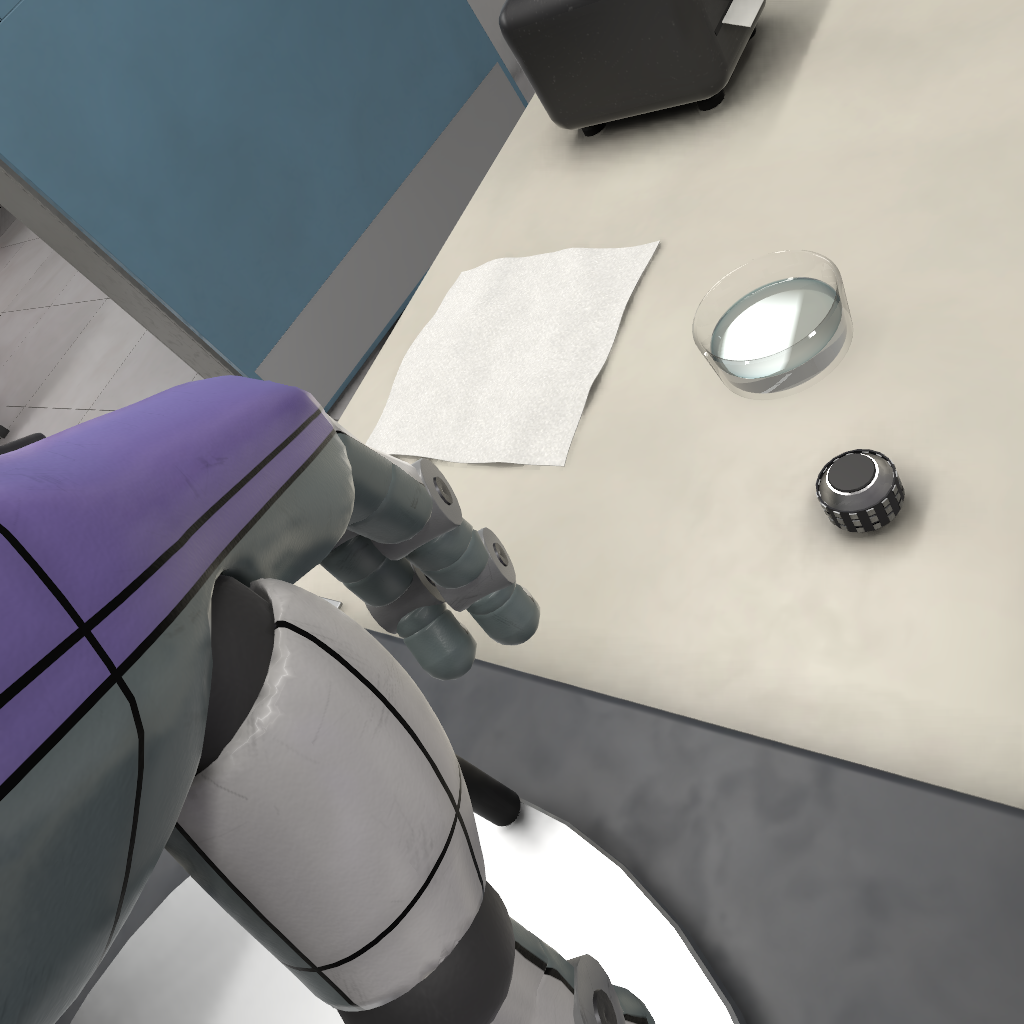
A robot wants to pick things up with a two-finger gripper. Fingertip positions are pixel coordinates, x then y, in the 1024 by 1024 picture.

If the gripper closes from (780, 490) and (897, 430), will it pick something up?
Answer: No

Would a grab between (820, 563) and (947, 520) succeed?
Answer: No

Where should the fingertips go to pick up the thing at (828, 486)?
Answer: [[804, 522], [923, 474]]

